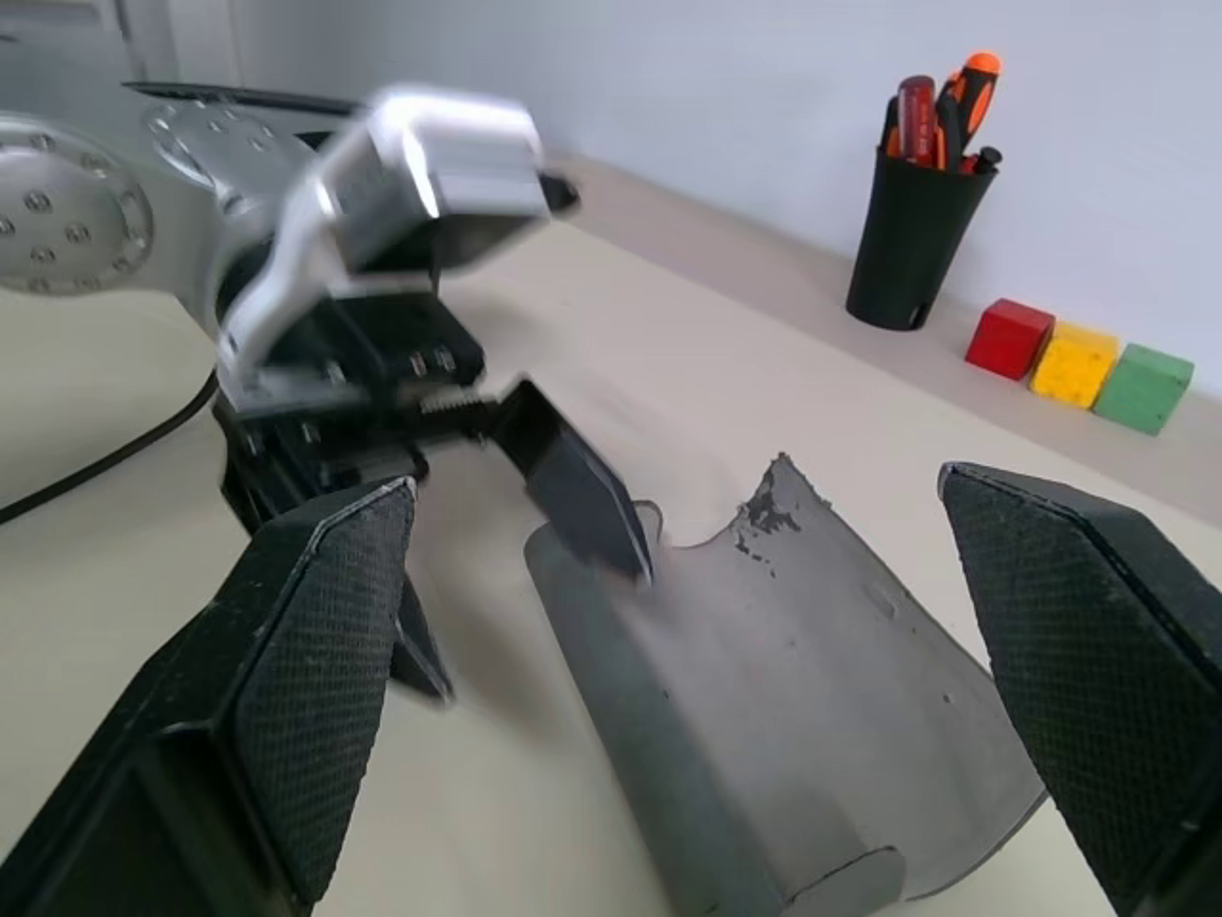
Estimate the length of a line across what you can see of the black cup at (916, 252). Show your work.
Real span ~ 11.2 cm
Edges: (901, 329), (934, 169)
Span in the image = sqrt((934 - 901)**2 + (329 - 169)**2) = 163 px
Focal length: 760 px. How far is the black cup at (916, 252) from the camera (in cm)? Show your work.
Distance = focal length * real span / span in the image = 760 * 11.2 / 163 = 52.2 cm
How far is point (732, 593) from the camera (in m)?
0.286
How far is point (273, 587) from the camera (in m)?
0.068
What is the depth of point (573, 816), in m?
0.208
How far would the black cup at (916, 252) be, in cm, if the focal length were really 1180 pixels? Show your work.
Distance = focal length * real span / span in the image = 1180 * 11.2 / 163 = 81.1 cm
